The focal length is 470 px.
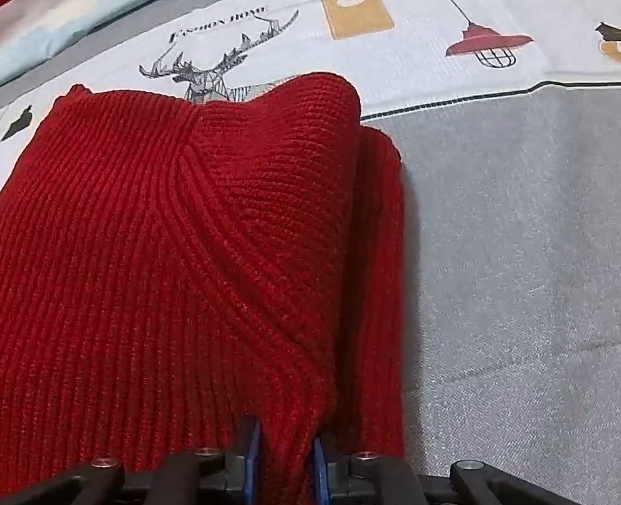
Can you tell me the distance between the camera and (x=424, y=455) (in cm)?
19.0

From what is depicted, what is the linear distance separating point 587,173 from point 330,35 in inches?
10.61

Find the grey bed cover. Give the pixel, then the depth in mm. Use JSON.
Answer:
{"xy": [574, 253], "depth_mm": 228}

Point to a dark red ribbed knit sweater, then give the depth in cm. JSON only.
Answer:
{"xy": [142, 277], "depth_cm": 17.3}

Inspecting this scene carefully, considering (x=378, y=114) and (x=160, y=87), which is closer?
(x=378, y=114)

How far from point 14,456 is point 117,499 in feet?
0.324

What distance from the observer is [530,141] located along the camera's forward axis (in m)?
0.281

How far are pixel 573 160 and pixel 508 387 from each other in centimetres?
15.9

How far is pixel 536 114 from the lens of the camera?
0.295m

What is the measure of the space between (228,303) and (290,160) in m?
0.063

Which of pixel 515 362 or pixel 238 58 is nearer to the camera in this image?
pixel 515 362

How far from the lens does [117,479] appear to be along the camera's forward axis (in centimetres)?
7.8

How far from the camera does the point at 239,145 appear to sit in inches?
8.18

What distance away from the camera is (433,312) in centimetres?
23.0

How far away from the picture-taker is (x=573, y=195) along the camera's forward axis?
9.79 inches

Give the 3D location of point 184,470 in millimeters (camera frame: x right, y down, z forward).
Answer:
(-25, 42, 82)

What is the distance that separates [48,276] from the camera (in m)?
0.173

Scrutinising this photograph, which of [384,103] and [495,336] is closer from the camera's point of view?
[495,336]

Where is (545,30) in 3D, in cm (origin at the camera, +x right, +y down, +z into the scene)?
(21.0, -20.7, 35.3)
